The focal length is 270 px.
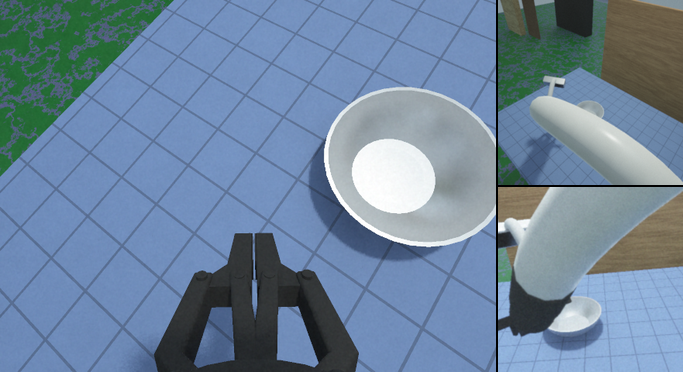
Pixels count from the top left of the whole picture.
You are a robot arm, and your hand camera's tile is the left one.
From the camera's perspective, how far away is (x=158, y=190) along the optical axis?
256 mm

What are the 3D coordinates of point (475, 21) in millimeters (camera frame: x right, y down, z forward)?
(238, -172, 282)

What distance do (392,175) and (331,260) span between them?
91mm

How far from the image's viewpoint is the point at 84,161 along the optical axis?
0.273 meters

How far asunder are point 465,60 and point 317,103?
0.153 meters

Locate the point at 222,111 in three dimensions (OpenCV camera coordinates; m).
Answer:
(-0.026, -0.076, 0.276)

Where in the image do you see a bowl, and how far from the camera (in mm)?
(413, 166), 237 mm

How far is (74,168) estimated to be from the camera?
0.271 meters

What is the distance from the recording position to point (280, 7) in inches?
12.26

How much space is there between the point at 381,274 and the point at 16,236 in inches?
12.92

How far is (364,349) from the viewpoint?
203 millimetres

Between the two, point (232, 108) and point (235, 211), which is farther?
point (232, 108)

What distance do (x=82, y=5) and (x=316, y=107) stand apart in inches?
69.68

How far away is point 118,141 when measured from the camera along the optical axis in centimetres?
27.6

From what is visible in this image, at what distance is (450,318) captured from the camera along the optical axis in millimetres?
204

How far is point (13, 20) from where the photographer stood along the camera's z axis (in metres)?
1.467

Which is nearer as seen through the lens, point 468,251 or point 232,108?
point 468,251

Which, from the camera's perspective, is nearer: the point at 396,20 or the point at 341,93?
the point at 341,93
